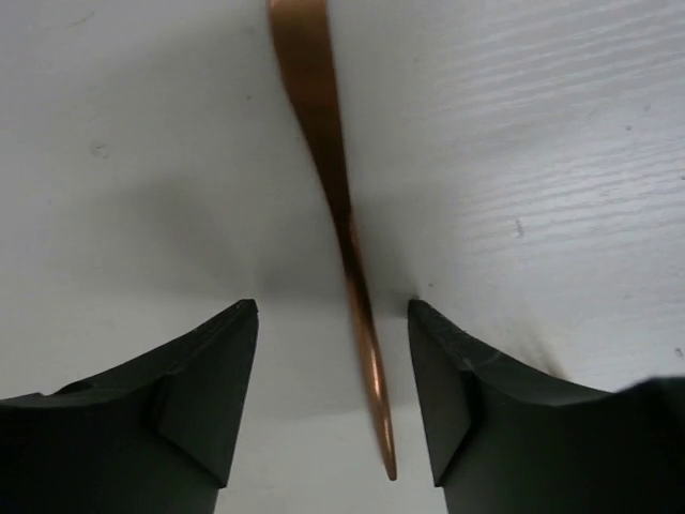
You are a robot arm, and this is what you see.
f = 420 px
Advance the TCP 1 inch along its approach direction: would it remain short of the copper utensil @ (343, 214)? No.
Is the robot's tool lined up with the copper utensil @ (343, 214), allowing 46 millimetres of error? Yes.
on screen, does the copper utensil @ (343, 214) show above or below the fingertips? Above.
